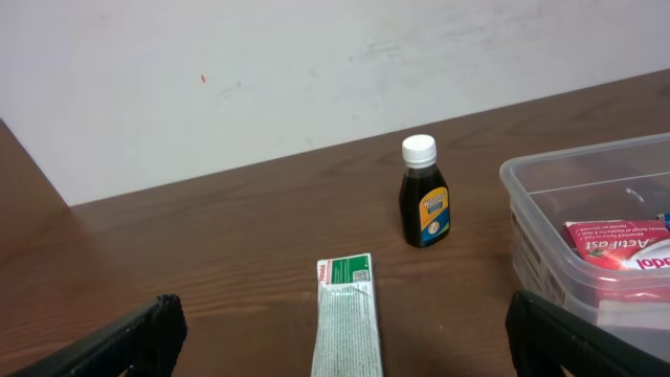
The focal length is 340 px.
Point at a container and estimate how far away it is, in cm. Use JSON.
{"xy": [603, 181], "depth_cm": 27.2}
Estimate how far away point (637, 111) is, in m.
0.487
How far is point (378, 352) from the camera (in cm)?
23.3
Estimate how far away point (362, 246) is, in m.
0.373
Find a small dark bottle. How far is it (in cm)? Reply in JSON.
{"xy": [424, 189], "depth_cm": 31.5}
